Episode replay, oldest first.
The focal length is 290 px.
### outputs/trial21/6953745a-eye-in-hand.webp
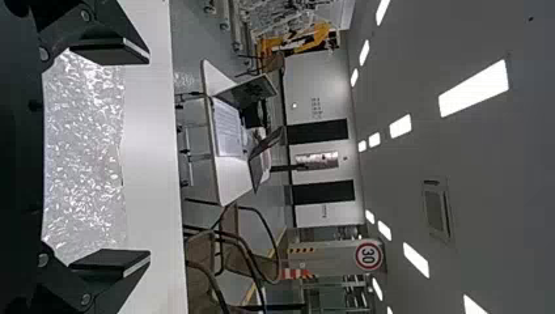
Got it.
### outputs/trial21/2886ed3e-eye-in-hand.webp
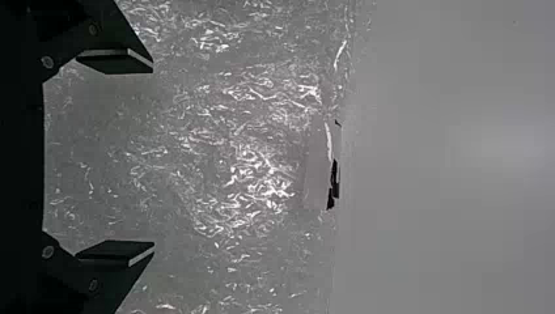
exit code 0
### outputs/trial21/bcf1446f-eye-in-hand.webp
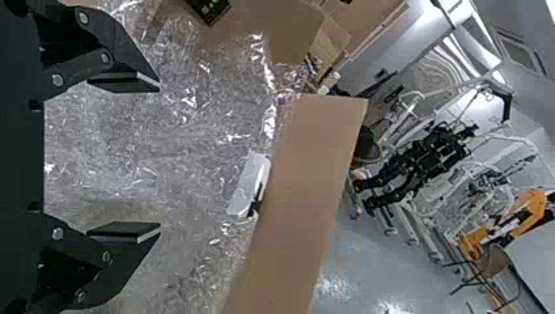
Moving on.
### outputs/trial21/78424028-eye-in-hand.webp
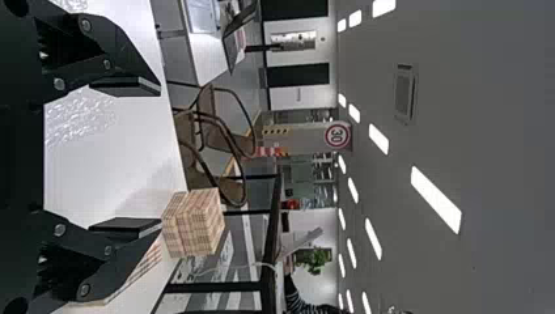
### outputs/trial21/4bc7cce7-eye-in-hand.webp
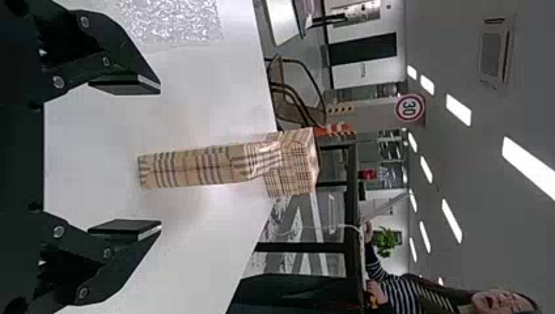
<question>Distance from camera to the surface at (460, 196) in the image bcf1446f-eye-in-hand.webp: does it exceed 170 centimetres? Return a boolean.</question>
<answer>true</answer>
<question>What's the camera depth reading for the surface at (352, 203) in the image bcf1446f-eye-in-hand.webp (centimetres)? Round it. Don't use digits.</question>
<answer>three hundred six centimetres</answer>
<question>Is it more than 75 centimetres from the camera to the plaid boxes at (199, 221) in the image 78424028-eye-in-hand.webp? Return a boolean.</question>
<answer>false</answer>
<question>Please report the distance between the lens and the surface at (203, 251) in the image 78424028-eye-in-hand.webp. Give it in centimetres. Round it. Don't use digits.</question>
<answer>fifty-eight centimetres</answer>
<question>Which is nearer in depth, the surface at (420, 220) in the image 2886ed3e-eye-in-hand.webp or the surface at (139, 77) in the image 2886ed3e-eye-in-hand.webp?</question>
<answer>the surface at (139, 77) in the image 2886ed3e-eye-in-hand.webp</answer>
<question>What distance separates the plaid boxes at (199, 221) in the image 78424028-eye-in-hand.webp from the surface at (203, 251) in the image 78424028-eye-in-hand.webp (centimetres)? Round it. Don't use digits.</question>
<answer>seven centimetres</answer>
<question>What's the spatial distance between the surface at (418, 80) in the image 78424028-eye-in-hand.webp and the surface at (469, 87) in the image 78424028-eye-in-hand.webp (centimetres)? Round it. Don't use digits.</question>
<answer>one hundred two centimetres</answer>
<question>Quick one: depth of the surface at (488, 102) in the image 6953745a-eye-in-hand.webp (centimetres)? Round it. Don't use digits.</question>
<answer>two hundred fifty-five centimetres</answer>
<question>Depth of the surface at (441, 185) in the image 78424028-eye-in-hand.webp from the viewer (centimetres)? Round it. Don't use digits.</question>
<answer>three hundred twenty-one centimetres</answer>
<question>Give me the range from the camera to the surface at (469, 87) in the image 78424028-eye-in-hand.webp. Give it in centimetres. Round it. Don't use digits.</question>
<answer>two hundred sixty-one centimetres</answer>
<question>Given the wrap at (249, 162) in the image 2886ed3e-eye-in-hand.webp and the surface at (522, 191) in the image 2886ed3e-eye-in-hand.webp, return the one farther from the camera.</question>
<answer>the surface at (522, 191) in the image 2886ed3e-eye-in-hand.webp</answer>
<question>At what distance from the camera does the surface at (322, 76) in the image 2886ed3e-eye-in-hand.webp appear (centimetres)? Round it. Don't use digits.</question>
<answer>eighteen centimetres</answer>
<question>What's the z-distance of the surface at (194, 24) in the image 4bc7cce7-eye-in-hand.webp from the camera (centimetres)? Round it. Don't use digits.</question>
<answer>thirty-three centimetres</answer>
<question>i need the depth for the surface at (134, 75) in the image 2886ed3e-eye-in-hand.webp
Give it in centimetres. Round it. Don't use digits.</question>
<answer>sixteen centimetres</answer>
